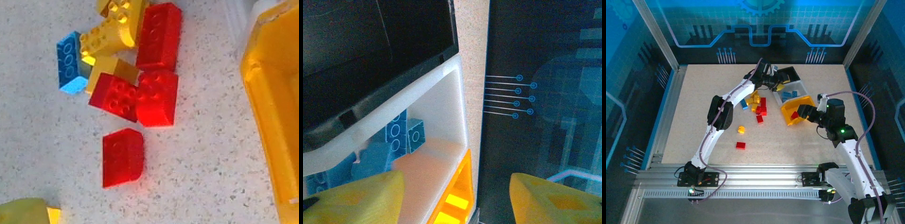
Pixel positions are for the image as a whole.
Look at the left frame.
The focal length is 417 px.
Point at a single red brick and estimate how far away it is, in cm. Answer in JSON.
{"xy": [121, 156], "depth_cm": 35.9}
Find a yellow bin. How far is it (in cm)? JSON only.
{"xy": [268, 104], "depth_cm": 27.4}
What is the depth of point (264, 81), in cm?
28.2
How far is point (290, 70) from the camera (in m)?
0.307
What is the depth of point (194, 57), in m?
0.384
